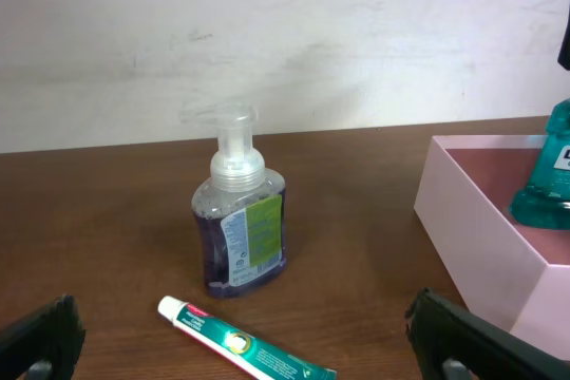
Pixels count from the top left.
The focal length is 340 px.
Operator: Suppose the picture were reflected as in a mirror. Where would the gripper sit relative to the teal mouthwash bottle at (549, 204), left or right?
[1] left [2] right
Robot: 2
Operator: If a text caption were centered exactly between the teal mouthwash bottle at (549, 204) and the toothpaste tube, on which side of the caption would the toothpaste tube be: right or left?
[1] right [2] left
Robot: 2
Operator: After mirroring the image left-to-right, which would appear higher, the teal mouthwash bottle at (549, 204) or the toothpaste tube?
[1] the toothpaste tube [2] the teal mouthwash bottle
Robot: 2
